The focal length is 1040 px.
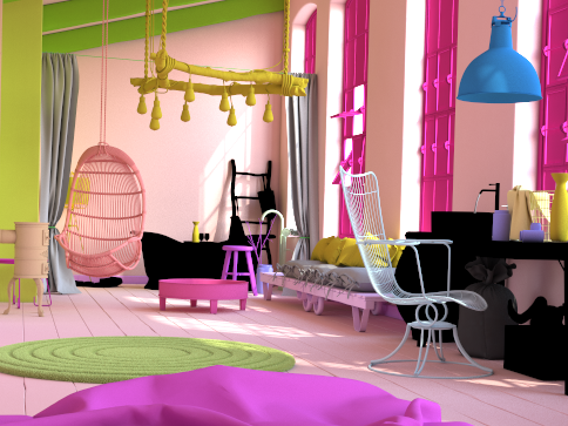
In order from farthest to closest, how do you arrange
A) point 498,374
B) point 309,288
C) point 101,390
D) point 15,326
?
point 309,288 > point 15,326 > point 498,374 > point 101,390

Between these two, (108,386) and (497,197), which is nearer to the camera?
(108,386)

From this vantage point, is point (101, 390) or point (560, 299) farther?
point (560, 299)

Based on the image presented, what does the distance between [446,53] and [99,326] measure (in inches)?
156

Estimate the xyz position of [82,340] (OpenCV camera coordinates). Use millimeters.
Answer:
(-1349, 858, 6951)

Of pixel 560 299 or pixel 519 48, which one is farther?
pixel 519 48

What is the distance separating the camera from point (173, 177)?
46.8ft

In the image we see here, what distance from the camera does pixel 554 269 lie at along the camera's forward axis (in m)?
7.04

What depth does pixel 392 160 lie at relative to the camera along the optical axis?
1020 cm

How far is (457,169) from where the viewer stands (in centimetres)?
868

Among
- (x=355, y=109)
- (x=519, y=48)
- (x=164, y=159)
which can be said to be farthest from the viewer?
(x=164, y=159)

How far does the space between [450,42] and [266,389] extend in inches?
285

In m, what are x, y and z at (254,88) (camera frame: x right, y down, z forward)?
(-0.28, -1.17, 9.84)

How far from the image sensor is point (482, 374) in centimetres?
621

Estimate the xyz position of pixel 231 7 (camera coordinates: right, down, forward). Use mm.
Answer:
(-712, -2797, 14306)

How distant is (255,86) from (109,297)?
3.09 meters

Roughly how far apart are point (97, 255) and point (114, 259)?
183 mm

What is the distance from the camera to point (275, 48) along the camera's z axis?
14.6m

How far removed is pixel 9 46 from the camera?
1060cm

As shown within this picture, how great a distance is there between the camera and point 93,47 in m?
13.9

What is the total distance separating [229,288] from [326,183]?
2.98 metres

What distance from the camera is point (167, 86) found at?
398 inches

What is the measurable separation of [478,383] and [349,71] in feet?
23.1
